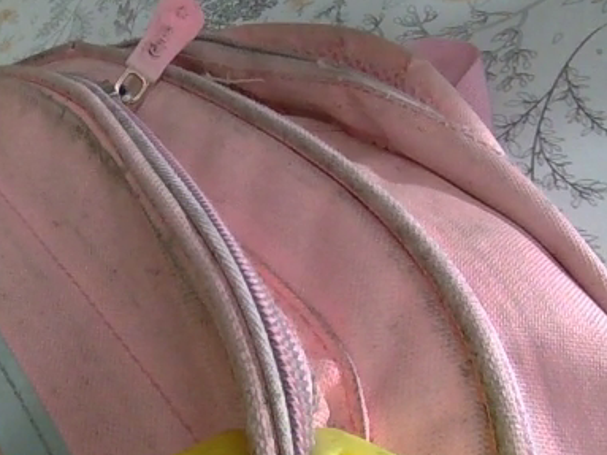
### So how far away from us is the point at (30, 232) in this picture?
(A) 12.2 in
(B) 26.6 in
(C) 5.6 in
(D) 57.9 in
(C)

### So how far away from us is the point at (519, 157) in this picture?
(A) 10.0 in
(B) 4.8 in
(A)

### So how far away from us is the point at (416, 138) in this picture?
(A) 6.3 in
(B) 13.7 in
(A)

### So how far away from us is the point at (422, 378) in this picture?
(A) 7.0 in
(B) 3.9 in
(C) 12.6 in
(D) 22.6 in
(B)

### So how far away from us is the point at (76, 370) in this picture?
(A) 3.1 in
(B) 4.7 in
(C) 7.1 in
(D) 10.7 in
(B)

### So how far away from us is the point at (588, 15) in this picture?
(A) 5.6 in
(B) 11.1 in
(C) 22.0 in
(B)

